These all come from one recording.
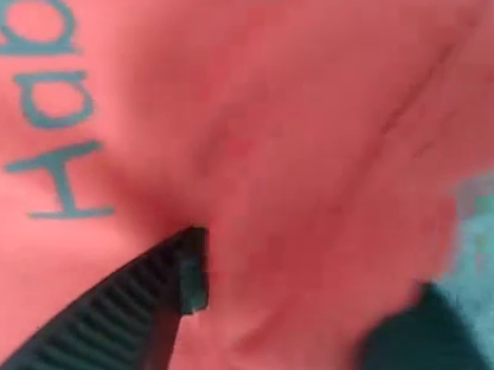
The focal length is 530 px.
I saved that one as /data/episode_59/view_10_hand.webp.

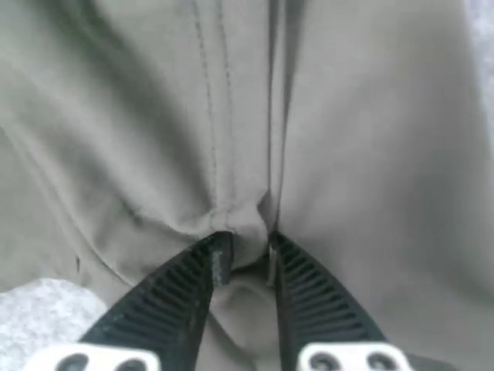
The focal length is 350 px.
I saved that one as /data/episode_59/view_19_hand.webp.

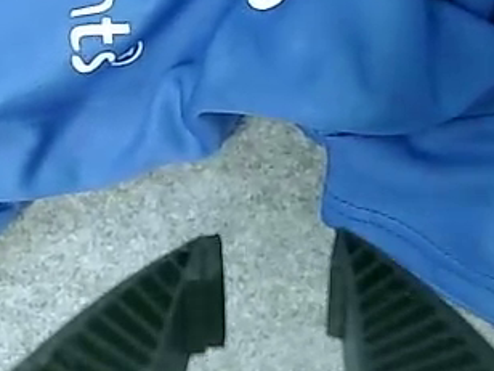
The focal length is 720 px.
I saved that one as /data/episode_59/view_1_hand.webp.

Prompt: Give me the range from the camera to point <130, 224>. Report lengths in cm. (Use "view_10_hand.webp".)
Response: ~12.5 centimeters

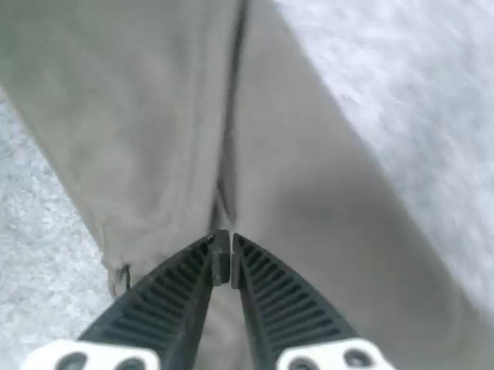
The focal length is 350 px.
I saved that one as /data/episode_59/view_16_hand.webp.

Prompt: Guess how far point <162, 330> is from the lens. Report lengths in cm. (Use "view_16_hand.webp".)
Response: ~8.3 centimeters

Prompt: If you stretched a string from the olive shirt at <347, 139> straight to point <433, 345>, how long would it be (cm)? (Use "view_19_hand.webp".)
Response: ~9.9 centimeters

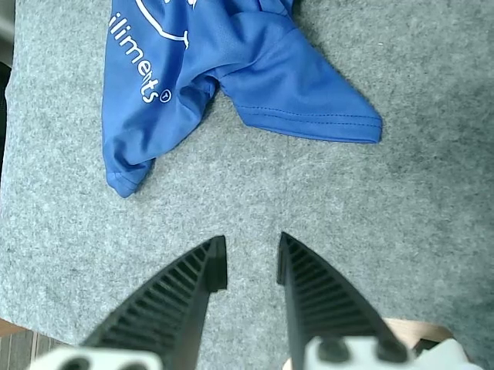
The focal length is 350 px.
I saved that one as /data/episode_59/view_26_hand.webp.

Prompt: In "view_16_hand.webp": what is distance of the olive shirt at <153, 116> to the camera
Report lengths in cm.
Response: ~15.7 centimeters

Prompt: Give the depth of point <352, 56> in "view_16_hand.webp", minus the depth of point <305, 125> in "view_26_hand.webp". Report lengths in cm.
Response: -9.4 centimeters

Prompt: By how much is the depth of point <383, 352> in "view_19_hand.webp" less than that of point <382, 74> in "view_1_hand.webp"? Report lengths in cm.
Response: 10.8 centimeters

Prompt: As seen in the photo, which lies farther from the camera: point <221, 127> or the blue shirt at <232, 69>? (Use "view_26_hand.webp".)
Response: point <221, 127>

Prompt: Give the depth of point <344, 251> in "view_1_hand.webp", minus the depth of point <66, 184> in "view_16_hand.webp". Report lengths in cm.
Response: -3.6 centimeters

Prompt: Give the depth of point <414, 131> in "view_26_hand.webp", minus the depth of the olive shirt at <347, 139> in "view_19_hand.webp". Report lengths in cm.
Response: 12.1 centimeters

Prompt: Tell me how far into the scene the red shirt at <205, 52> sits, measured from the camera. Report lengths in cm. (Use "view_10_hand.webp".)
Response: ~10.5 centimeters

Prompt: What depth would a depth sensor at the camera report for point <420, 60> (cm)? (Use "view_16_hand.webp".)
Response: ~17.1 centimeters

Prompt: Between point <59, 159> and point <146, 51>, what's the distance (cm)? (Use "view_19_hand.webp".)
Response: ~4.7 centimeters

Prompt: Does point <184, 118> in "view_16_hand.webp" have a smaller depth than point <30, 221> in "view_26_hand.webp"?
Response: yep

